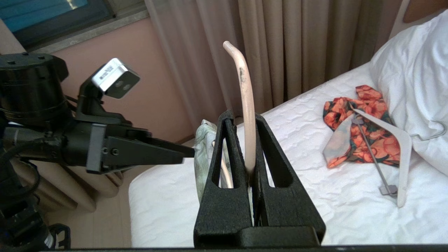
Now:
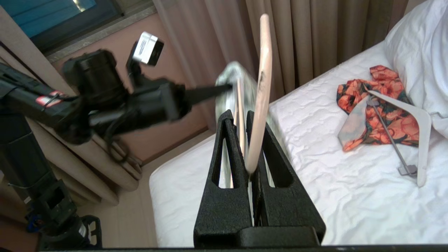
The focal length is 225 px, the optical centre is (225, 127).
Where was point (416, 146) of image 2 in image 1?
[397, 166]
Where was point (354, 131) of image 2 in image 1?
[339, 148]
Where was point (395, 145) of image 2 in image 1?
[377, 164]
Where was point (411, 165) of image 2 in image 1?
[392, 185]
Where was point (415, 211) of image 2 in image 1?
[395, 232]
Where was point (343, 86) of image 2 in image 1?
[330, 103]
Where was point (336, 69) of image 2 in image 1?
[323, 86]
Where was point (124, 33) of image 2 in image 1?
[114, 35]
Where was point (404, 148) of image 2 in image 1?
[386, 168]
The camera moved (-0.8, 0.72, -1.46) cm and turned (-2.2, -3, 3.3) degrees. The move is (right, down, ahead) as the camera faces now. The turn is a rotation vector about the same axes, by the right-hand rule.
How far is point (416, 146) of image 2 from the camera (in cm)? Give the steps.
In image 1: (397, 166)
Lens distortion: small
Corrected for the turn = (397, 166) rotated by (2.2, 3, -3.3) degrees = (417, 148)
Disparity in y = 148 − 146 = 2 px, too small to triangulate
Estimated depth ≈ 80.5 cm
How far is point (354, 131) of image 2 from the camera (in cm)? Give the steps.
In image 1: (339, 148)
Lens distortion: small
Corrected for the turn = (339, 148) rotated by (2.2, 3, -3.3) degrees = (355, 133)
Disparity in y = 133 − 131 = 2 px, too small to triangulate
Estimated depth ≈ 89.6 cm
